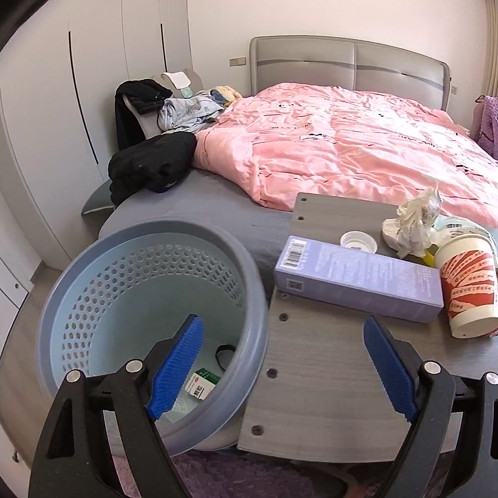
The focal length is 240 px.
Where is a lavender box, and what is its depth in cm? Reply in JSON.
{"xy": [317, 270], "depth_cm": 19.1}
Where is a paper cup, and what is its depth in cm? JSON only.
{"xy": [464, 261], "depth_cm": 16.4}
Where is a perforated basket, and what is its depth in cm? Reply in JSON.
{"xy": [128, 293], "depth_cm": 29.0}
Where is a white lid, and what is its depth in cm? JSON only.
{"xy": [359, 241], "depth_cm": 25.4}
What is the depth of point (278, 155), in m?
0.65
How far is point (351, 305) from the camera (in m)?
0.20
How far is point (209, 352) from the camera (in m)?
0.40
